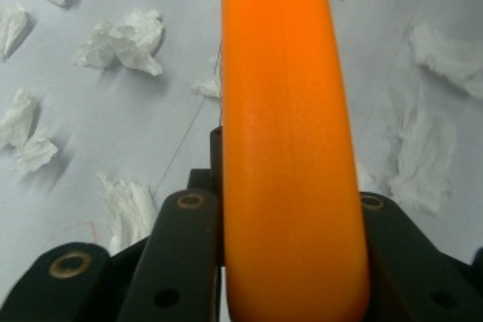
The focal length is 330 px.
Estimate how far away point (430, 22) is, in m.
0.205
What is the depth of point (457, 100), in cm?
19.6
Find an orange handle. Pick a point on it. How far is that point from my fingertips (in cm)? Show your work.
Where the fingertips would meet: at (254, 169), depth ≈ 10.8 cm
Orange handle: at (296, 262), depth ≈ 6.7 cm
Forward = object depth − fingertip depth = 6.7 − 10.8 = -4.1 cm
Right of the fingertips ≈ 0.7 cm
Down from the fingertips ≈ 2.0 cm
Distance = √(forward² + right² + down²) = √((-4.1)² + 0.7² + 2.0²) = 4.6 cm
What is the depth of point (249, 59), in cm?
8.0
